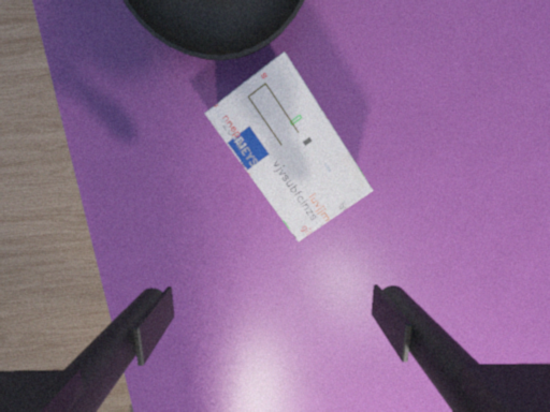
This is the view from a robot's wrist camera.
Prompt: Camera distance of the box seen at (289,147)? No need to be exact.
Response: About 7 in.

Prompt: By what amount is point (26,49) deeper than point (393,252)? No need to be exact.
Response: About 30 in.

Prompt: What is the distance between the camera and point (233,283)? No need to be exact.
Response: About 10 in.

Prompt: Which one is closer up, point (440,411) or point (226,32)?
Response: Point (226,32).

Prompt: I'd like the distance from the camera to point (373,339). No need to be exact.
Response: About 10 in.

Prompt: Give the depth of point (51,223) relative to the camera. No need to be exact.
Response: About 45 in.

